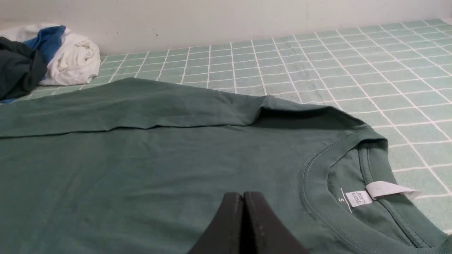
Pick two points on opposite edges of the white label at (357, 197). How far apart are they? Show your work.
Physical size ≈ 2.1 cm
Edges: (348, 200), (369, 195)
Size in pixels = sqrt((369 - 348)^2 + (200 - 195)^2) = 22 px
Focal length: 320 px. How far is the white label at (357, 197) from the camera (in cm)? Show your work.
Depth = focal length * physical size / size in pixels = 320 * 2.1 / 22 = 30.5 cm
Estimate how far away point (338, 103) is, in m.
0.473
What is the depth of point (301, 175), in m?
0.348
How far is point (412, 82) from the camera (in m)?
0.506
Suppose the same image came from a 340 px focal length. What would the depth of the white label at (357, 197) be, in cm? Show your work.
Depth = focal length * physical size / size in pixels = 340 * 2.1 / 22 = 32.5 cm
